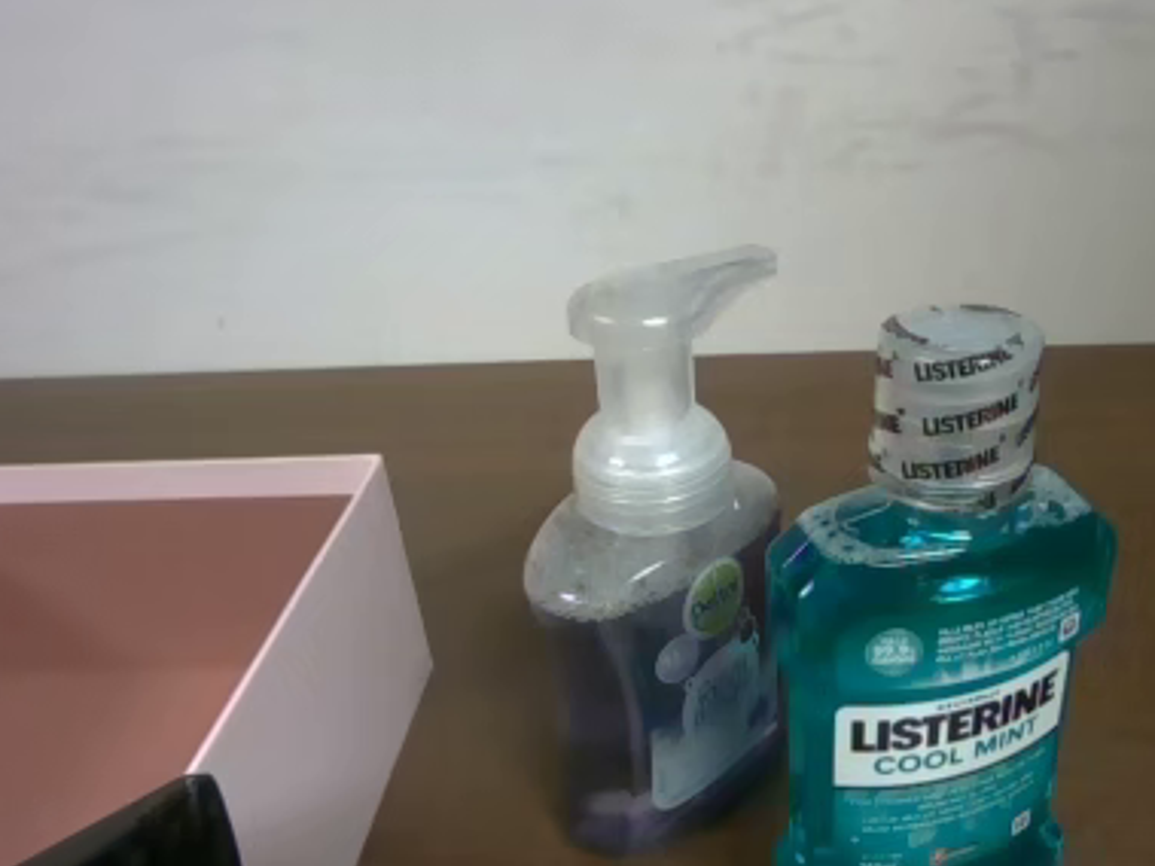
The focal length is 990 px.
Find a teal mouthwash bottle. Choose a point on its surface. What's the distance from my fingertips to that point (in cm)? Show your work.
Where the fingertips would meet: at (705, 829), depth ≈ 9.5 cm
Teal mouthwash bottle: at (937, 699), depth ≈ 21.1 cm
Ahead = object depth - fingertip depth = 21.1 - 9.5 = 11.6 cm
Right of the fingertips ≈ 4.9 cm
Down from the fingertips ≈ 1.5 cm
Distance = √(ahead² + right² + down²) = √(11.6² + 4.9² + 1.5²) = 12.7 cm
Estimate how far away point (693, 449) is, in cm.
25.3
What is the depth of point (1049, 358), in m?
0.601
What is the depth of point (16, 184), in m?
0.592
